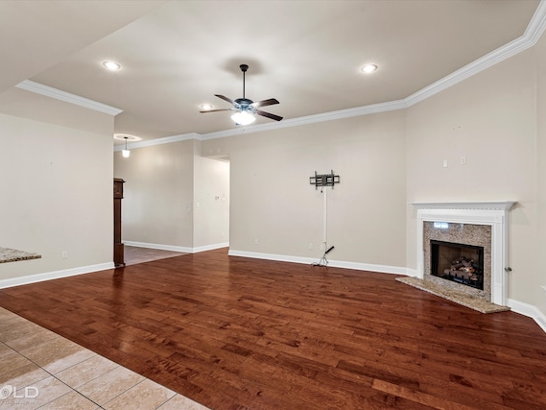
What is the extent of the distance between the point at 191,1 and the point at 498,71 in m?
3.59

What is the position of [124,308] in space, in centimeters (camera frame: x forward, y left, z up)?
(324, 177, -124)

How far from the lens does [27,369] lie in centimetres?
206

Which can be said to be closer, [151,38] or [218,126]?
[151,38]

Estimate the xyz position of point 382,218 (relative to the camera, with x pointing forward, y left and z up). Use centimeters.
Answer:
(490, -203, -25)

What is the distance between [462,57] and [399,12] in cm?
137

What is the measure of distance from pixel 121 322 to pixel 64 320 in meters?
0.63

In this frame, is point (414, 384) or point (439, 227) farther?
point (439, 227)

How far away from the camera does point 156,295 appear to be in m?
3.73

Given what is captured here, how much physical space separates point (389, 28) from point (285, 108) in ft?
8.44

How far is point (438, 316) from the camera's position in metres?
2.93

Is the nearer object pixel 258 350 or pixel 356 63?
pixel 258 350

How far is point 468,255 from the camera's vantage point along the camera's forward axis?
370cm

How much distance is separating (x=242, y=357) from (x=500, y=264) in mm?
3171

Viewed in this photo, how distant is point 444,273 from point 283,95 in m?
3.80

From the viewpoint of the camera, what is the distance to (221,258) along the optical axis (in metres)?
6.26

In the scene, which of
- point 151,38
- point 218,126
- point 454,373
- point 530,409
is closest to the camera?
point 530,409

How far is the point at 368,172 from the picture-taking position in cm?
506

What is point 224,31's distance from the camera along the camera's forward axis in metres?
2.85

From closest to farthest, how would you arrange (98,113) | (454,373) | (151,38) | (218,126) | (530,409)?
(530,409)
(454,373)
(151,38)
(98,113)
(218,126)

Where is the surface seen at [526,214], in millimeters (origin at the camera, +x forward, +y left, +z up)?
(2937, -2860, -108)

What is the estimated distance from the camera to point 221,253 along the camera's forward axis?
6.88 m

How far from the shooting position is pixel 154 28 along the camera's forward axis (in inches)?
111
